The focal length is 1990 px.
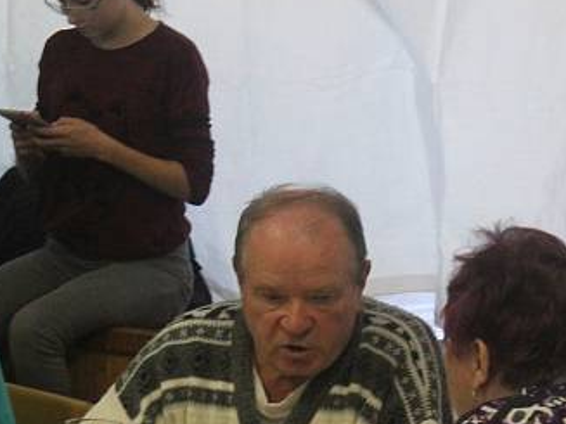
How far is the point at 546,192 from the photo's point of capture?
15.4ft

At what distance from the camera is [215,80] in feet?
17.2

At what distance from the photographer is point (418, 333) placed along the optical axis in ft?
9.05

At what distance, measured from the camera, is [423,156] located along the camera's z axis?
512cm

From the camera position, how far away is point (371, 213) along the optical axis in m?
5.11

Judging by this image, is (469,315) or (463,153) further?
(463,153)

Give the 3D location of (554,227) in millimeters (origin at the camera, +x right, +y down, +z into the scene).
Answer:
(642, 36, 4676)

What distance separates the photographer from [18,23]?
17.7ft

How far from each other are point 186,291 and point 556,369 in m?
2.26

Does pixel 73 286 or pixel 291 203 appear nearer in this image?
pixel 291 203

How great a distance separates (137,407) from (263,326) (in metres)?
0.22

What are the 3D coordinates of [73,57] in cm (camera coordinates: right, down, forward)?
(-47, -35, 456)

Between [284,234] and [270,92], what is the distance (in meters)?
2.51

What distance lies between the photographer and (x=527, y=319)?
2.39 metres

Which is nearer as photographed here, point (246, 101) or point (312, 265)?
point (312, 265)

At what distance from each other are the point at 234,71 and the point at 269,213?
2503 mm

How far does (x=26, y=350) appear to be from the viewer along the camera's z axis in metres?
4.44

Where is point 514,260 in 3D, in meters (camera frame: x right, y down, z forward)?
(0.29, 0.06, 2.44)

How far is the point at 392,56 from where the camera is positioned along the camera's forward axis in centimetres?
511

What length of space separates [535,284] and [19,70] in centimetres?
322

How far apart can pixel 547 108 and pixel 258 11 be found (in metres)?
0.88
